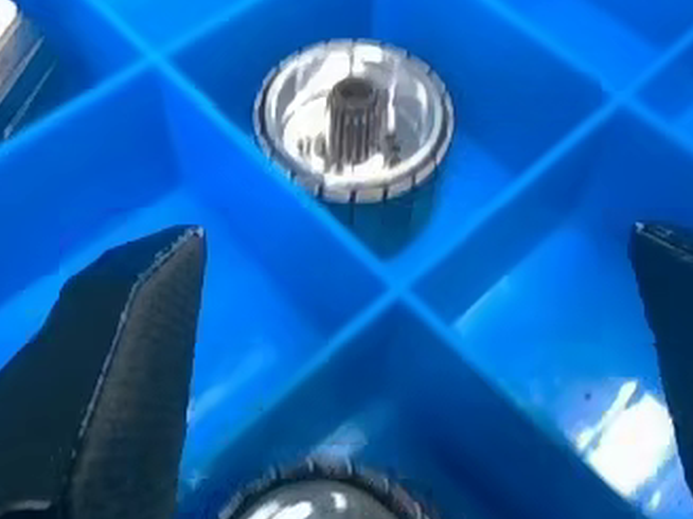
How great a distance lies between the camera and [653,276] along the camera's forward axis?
10.3cm

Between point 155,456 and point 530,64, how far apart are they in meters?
0.095

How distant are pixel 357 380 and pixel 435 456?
0.021 m

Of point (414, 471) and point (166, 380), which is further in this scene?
point (414, 471)

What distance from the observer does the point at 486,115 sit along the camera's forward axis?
0.161 m

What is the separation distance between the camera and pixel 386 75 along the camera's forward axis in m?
0.151

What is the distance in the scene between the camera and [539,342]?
14.9 centimetres

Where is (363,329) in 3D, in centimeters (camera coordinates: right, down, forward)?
(0.2, 1.0, 11.7)

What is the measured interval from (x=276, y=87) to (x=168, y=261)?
6.2cm

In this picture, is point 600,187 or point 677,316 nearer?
point 677,316

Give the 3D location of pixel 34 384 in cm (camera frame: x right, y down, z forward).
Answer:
(-2.6, 1.0, 7.0)

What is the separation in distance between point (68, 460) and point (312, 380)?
56mm

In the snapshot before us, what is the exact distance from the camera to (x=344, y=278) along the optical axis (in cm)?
12.7

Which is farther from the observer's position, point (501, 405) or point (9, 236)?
point (9, 236)

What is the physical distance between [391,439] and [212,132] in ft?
0.191

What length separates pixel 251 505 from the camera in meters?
0.114

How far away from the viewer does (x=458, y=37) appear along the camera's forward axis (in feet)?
0.506

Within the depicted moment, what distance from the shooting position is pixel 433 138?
14.3 cm

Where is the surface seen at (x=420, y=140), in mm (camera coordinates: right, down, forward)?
(13, -21, 144)

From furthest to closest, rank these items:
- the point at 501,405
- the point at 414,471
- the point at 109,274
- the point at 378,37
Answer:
the point at 378,37
the point at 414,471
the point at 501,405
the point at 109,274

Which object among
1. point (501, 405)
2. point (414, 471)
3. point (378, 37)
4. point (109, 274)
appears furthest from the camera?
point (378, 37)

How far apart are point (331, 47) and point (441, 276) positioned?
0.051m

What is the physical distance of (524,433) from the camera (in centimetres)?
11.4
